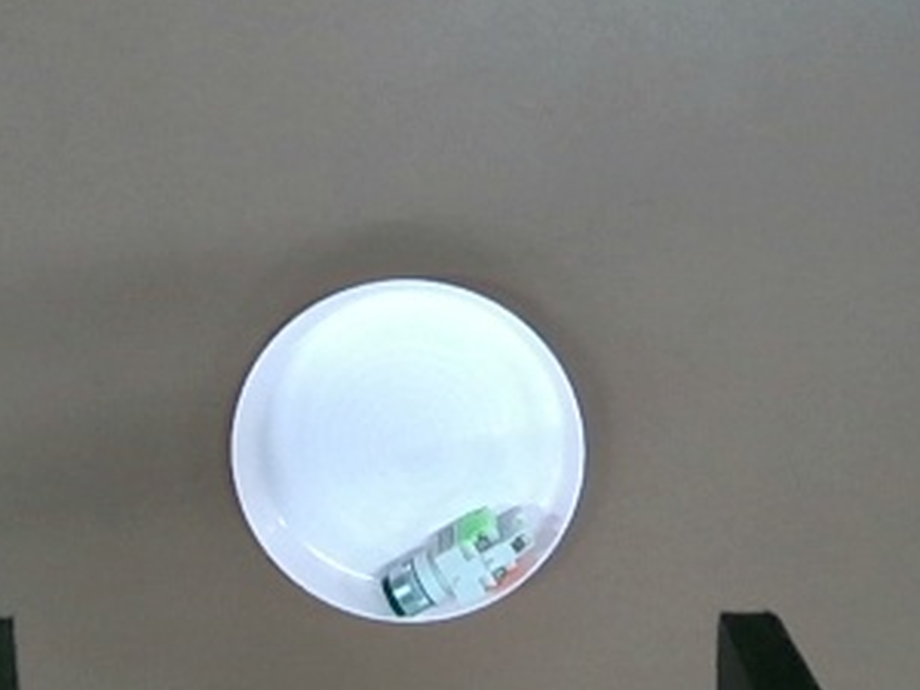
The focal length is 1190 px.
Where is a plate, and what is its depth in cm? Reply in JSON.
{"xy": [409, 403], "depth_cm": 63.0}
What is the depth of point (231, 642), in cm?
65.1
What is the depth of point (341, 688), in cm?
65.3
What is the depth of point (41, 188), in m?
0.625
